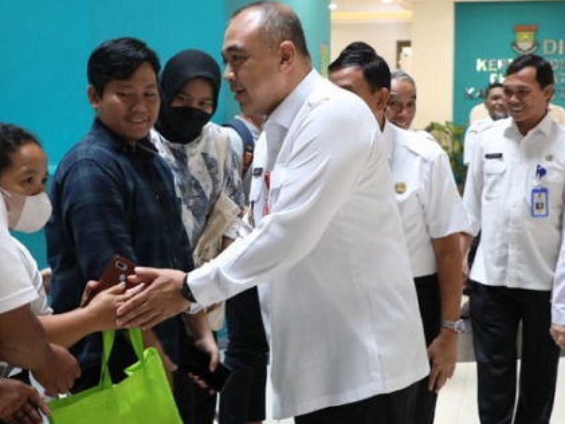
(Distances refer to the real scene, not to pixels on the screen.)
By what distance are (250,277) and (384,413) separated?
1.40 ft

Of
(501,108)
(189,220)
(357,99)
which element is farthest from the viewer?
(501,108)

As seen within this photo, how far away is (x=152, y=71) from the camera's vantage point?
2.43 metres

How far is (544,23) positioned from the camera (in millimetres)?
14153

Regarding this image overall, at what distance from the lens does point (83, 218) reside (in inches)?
86.7

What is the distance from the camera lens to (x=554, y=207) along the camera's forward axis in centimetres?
362

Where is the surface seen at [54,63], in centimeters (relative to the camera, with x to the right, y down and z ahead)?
(-139, -90, 525)

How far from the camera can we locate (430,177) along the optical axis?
292cm

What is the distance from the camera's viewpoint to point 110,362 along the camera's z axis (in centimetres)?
233

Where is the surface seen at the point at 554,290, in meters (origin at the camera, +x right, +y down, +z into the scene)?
(0.88, 0.25, 2.75)

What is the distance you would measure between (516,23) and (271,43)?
1323 cm

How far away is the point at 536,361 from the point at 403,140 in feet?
4.13

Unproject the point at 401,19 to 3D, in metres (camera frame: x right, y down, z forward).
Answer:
(2.54, -4.09, 18.24)

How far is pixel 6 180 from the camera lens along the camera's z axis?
2.43m

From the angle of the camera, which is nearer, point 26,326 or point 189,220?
point 26,326

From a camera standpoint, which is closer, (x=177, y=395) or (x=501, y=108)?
(x=177, y=395)

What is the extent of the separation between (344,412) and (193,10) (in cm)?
372

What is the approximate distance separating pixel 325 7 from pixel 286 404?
6.72 m

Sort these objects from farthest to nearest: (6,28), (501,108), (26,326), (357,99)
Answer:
(501,108) → (6,28) → (357,99) → (26,326)

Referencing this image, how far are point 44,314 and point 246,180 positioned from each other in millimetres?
1890

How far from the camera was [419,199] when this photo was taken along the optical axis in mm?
2904

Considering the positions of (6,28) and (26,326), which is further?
(6,28)

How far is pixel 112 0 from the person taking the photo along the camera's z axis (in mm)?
5185
